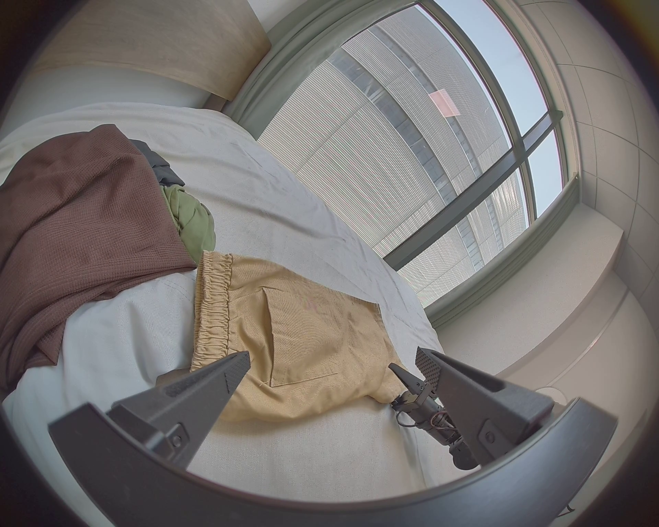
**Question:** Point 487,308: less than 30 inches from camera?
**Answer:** No.

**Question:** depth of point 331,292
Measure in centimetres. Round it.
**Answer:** 36

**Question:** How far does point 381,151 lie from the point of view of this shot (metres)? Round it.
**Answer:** 1.02

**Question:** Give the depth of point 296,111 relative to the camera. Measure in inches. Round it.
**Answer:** 33

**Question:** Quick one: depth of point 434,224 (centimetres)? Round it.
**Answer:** 129

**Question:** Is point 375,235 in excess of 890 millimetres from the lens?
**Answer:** Yes.

